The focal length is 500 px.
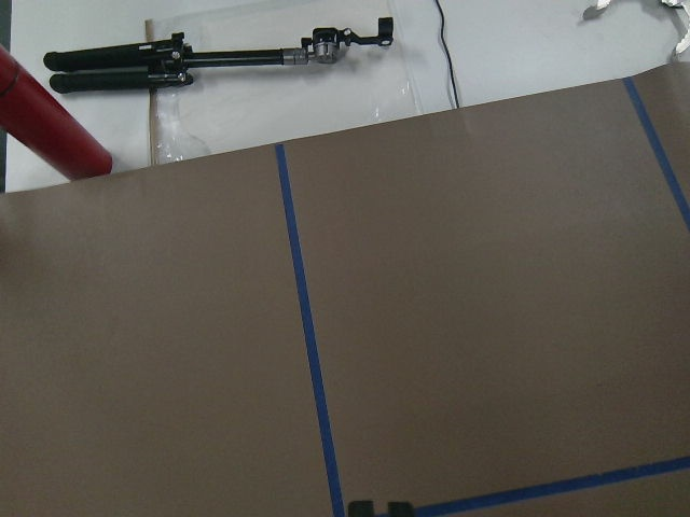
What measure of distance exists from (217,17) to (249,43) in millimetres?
73

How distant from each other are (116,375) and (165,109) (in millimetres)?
389

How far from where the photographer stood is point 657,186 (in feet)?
1.721

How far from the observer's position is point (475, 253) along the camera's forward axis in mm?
514

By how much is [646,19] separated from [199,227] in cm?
68.4

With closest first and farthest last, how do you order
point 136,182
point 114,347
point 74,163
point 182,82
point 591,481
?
point 591,481, point 114,347, point 136,182, point 74,163, point 182,82

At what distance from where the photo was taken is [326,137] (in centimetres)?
56.4

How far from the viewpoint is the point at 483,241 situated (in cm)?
51.7

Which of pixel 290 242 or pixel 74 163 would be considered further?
pixel 74 163

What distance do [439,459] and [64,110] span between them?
0.565 m

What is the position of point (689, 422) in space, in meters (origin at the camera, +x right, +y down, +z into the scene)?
(0.315, 0.148, 0.456)

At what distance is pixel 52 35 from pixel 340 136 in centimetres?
52.4

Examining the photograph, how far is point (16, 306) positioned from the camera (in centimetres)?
52.3

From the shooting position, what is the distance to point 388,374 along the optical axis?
48.3 cm

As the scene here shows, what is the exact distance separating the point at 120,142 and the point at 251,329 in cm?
37.0

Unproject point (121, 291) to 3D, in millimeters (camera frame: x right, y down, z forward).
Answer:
(-233, 31, 522)

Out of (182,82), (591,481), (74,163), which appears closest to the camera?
(591,481)

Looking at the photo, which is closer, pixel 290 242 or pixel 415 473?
pixel 415 473

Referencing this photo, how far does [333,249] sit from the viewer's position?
0.523m

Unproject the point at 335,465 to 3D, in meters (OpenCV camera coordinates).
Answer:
(-0.009, 0.189, 0.462)

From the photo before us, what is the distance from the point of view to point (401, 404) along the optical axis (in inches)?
18.69

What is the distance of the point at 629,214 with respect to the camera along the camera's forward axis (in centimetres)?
51.7
